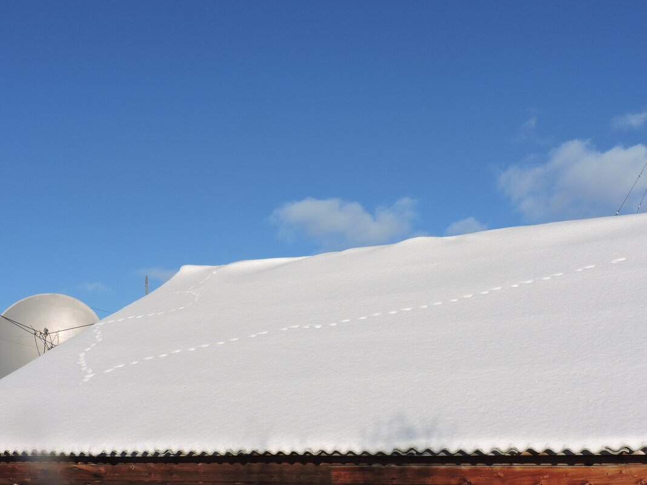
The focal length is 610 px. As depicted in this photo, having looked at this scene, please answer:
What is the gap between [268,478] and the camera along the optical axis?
16.4 ft

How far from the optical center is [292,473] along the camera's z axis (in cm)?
492

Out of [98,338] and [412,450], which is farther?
[98,338]

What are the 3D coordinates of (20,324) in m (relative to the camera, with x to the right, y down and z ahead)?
(-9.30, 2.51, 18.72)

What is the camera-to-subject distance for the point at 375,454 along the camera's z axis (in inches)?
176

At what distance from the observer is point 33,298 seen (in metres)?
19.2

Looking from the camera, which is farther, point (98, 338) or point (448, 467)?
point (98, 338)

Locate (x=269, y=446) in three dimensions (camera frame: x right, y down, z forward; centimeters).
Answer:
(-42, 159, 475)

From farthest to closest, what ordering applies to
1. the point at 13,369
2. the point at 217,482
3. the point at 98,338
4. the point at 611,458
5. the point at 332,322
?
the point at 13,369, the point at 98,338, the point at 332,322, the point at 217,482, the point at 611,458

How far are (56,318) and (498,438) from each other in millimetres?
18129

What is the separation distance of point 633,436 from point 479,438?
37.9 inches

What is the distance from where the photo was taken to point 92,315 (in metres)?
20.4

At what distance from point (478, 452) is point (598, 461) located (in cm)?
83

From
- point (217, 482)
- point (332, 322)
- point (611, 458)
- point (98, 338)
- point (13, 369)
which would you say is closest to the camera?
point (611, 458)

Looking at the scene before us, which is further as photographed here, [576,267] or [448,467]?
[576,267]

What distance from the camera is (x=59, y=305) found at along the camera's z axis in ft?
64.6

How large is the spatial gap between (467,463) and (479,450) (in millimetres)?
398

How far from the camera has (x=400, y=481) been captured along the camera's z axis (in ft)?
15.2

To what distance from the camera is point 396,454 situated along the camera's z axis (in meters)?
4.47

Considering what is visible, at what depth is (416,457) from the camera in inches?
182

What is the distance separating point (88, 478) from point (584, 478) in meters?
4.24

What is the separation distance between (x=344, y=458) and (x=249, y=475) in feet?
2.79

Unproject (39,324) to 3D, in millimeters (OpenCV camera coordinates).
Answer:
(-8868, 2555, 19031)
